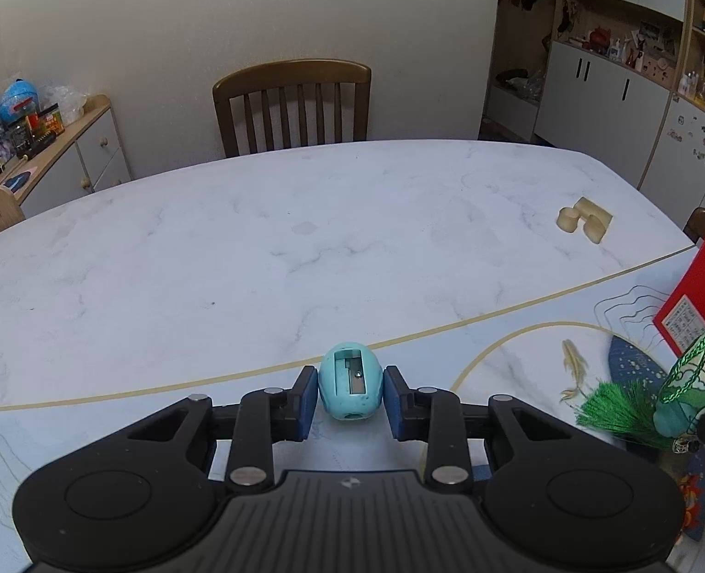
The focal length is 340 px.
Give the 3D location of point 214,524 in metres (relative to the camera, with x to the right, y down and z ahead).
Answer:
(-0.024, 0.041, 0.045)

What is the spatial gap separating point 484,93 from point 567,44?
1.420 meters

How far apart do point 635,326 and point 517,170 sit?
0.870 ft

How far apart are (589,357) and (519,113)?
281.5 cm

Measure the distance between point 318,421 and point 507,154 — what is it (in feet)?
1.464

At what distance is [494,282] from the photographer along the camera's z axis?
10.20 inches

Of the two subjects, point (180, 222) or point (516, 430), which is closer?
point (516, 430)

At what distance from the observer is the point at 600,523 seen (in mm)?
37

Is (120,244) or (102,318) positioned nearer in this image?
(102,318)

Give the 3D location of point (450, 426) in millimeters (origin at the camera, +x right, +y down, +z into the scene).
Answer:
(25, 35, 80)

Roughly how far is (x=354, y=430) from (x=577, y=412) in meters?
0.146

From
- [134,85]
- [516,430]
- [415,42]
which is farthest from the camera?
[415,42]

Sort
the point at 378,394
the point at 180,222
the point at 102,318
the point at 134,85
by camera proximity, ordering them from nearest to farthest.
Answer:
the point at 378,394 < the point at 102,318 < the point at 180,222 < the point at 134,85

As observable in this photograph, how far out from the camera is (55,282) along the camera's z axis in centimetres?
24.8

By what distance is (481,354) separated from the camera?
212 mm

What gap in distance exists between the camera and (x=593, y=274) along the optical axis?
10.69 inches

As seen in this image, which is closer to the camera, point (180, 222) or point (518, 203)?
point (180, 222)

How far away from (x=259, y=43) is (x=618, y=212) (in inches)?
38.14

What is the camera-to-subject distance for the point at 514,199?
352 millimetres

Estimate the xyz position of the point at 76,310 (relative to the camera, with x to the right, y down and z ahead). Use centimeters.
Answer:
(-23.9, 1.9, 22.7)

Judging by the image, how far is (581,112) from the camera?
1719mm

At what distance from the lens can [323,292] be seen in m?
0.248

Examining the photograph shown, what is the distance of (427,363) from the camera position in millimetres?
208
